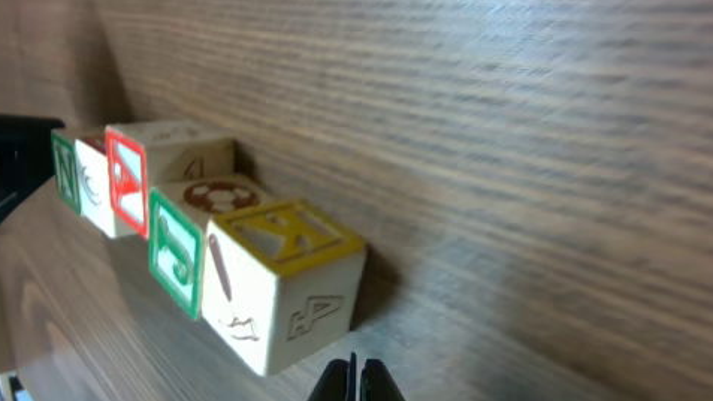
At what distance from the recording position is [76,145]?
0.177 m

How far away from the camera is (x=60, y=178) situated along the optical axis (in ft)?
0.656

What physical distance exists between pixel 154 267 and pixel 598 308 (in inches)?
4.74

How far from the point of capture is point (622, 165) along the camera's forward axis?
80 millimetres

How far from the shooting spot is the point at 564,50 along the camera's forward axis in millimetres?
83

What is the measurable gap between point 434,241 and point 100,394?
0.333 metres

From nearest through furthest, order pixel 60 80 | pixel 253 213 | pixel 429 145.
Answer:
pixel 429 145, pixel 253 213, pixel 60 80

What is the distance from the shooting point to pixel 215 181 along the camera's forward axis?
150mm

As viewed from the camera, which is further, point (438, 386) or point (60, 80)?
point (60, 80)

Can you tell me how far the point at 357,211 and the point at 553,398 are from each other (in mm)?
61

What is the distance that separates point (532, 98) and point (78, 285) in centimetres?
33.1

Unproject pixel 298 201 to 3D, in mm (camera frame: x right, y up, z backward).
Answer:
(-16, 0, -137)

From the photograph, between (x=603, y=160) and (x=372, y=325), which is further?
(x=372, y=325)

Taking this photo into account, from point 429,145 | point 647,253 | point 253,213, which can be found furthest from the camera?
point 253,213

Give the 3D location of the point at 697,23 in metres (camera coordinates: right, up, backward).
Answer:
(0.049, 0.026, -0.069)

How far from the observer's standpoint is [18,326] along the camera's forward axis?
537mm

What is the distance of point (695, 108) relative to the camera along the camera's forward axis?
7.1 cm

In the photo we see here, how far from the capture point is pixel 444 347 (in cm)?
11.4

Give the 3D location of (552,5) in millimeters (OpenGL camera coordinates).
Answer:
(33, 33, -82)

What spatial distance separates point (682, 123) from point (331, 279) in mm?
77

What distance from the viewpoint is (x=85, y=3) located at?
0.222 m
